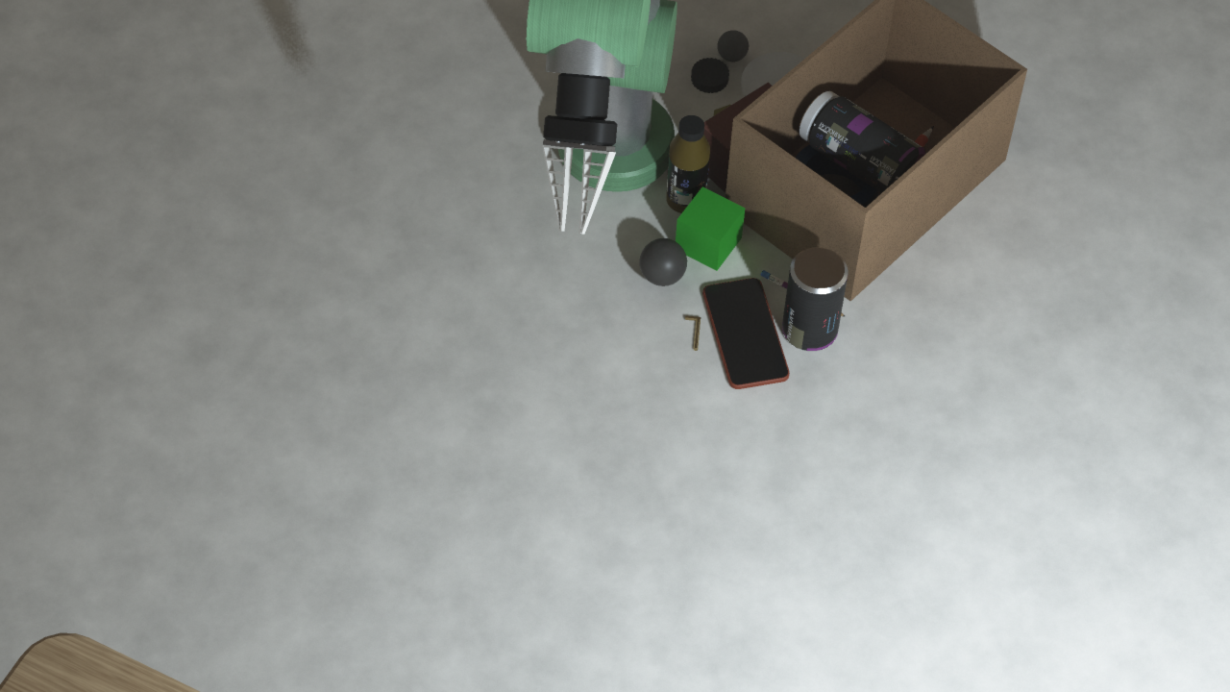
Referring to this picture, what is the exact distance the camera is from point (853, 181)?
10.365 ft

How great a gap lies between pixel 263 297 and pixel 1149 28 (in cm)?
119.1

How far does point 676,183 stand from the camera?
10.125ft

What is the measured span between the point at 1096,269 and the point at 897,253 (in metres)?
0.242

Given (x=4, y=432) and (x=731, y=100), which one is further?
(x=731, y=100)

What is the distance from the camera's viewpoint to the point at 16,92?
10.526 ft

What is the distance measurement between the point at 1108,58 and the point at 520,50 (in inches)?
29.51

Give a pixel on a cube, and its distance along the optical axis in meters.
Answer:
(710, 228), 3.043 meters

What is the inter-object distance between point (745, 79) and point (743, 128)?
270mm

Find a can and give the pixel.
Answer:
(814, 299)

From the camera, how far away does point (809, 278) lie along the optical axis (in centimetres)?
292.6

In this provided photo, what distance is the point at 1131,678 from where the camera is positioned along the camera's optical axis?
109.54 inches

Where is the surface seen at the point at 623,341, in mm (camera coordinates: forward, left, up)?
(3017, -10, 5)

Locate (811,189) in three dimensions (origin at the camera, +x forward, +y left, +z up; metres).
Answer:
(2.971, -0.226, 0.180)

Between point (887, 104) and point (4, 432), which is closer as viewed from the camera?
point (4, 432)

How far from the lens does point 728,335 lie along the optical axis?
3.016m

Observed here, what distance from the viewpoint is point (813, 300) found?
9.613 ft

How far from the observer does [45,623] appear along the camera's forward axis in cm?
278.4
